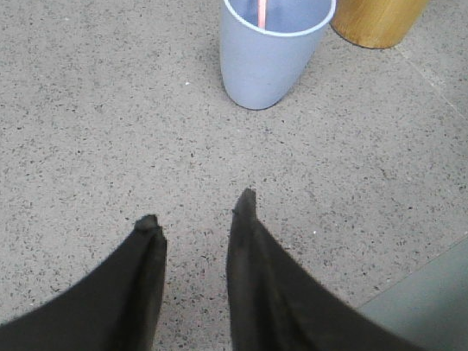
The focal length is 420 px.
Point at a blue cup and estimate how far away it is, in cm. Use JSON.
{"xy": [262, 60], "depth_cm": 29.7}
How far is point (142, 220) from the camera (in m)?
0.112
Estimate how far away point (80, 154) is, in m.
0.342
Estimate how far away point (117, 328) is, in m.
0.066
